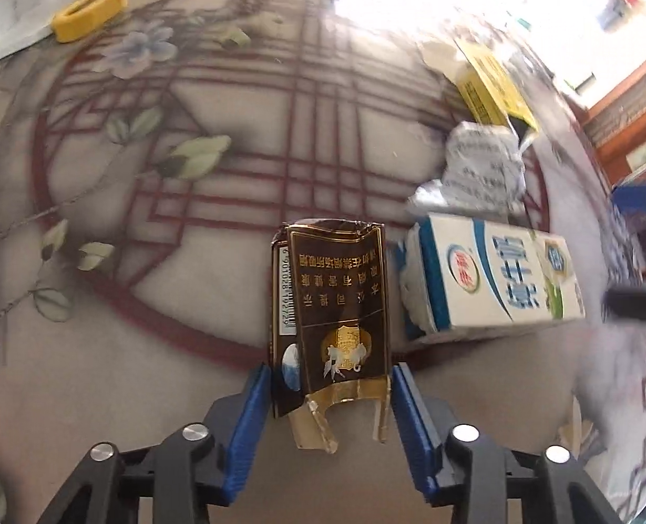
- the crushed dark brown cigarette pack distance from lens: 11.6 cm
